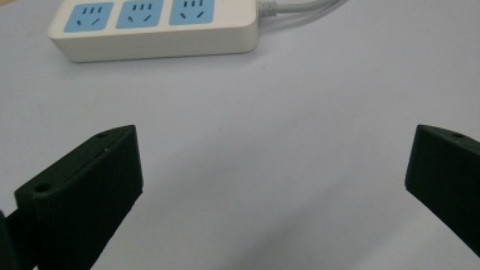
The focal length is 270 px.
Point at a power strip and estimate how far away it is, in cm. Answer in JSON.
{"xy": [126, 20], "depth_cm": 21.1}
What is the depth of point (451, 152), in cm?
7.6
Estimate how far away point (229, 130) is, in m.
0.192
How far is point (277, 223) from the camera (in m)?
0.160
